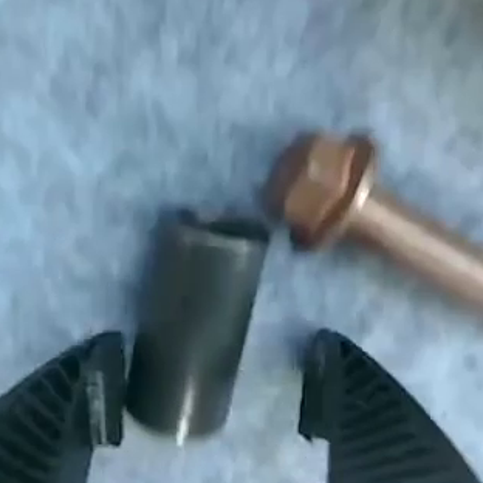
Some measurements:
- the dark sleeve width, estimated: 1.9 cm.
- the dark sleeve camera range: 11.6 cm.
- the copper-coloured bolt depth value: 11.6 cm.
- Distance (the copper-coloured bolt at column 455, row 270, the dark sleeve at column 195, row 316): 4.3 cm.
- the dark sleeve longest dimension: 3.6 cm.
